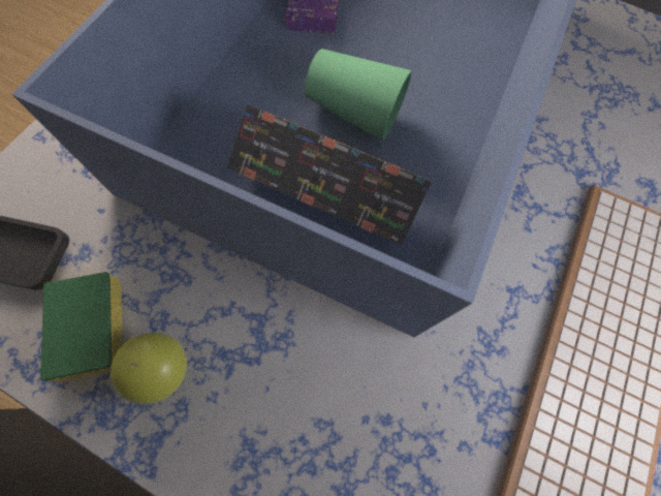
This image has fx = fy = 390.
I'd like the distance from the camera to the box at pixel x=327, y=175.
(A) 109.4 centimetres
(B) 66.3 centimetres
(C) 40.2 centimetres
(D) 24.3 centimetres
C

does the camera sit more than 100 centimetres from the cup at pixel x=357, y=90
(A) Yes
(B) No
B

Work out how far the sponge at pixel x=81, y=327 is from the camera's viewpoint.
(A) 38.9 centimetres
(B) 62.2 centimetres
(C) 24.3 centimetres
A

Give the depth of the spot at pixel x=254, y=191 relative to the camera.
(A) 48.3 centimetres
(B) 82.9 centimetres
A

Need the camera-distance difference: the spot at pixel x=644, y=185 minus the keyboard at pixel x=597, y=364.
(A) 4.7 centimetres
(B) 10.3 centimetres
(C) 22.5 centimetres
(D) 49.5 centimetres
B

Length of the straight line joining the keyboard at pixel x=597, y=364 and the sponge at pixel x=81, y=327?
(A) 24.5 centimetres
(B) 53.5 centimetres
B

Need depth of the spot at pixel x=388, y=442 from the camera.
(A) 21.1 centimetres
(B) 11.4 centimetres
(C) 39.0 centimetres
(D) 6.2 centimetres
C

